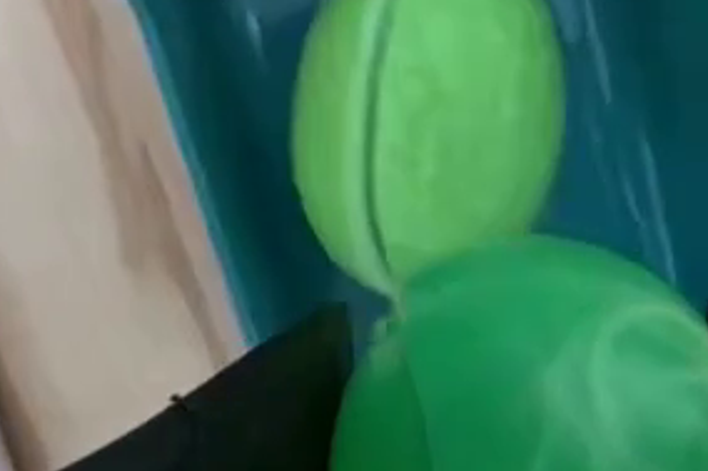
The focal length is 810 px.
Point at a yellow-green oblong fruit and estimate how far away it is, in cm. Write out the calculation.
Location: (427, 95)
Edge pixels: (295, 108), (562, 108)
Span in the image = 562 − 295 = 267 px
Actual span ≈ 5.0 cm
Depth = focal length × actual span ÷ span in the image = 810 × 5.0 ÷ 267 = 15.2 cm
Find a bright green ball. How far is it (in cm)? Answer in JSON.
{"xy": [544, 454], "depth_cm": 7.2}
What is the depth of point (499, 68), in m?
0.14
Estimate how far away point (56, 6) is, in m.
0.17
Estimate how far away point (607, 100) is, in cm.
18.2
